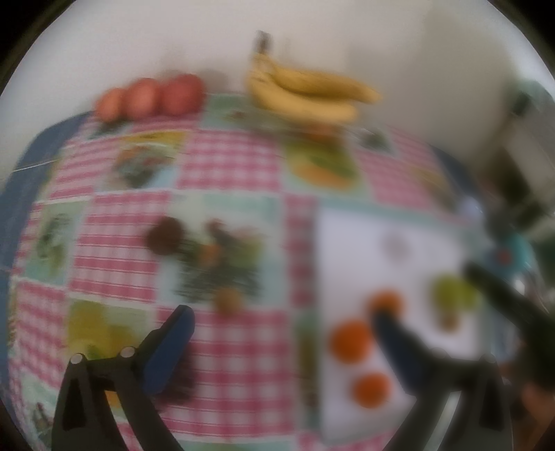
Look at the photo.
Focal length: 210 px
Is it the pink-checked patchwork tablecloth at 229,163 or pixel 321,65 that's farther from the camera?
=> pixel 321,65
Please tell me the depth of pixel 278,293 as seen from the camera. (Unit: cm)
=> 19.3
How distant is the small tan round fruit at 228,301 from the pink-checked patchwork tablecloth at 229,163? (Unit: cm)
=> 16.5
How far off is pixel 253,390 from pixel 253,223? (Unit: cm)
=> 16.0
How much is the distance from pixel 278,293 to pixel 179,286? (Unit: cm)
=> 9.3
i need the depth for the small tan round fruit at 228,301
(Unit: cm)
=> 16.2
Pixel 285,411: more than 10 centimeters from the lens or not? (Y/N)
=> Y.
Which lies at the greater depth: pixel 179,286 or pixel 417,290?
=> pixel 417,290
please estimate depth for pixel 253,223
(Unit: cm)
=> 21.7
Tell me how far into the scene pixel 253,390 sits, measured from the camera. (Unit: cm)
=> 15.1
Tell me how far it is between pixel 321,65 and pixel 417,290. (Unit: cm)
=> 40.2
